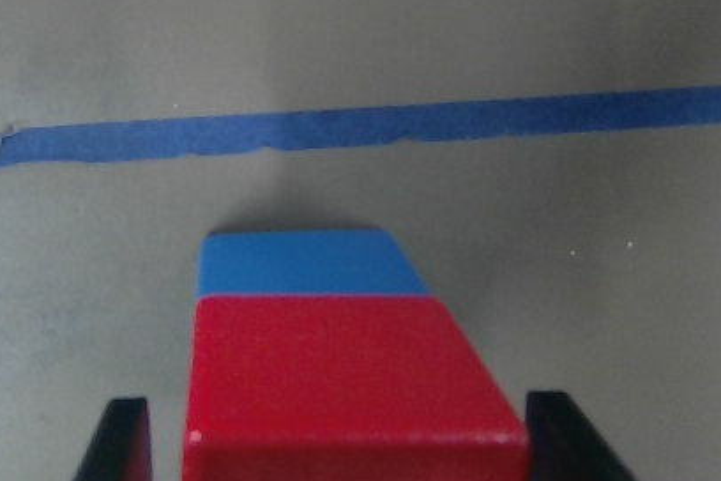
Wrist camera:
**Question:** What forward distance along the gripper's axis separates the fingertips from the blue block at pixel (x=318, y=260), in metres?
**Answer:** 0.034 m ahead.

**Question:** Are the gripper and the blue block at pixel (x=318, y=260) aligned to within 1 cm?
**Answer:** No

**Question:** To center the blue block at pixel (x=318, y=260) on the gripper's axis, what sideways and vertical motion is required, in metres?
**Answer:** Go 0.001 m left and 0.024 m up.

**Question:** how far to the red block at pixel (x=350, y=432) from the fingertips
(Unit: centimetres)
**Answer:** 3.4 cm in a straight line.

